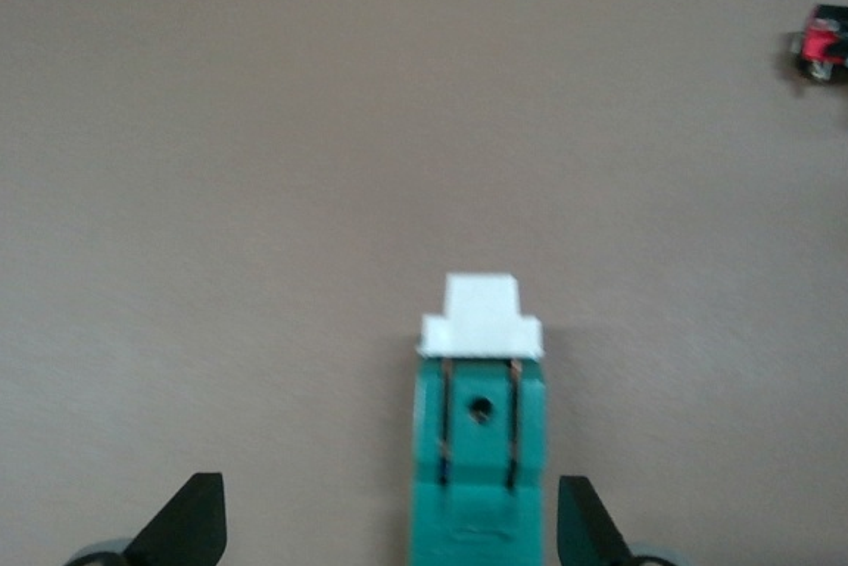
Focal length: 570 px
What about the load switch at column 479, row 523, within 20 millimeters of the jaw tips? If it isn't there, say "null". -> No.
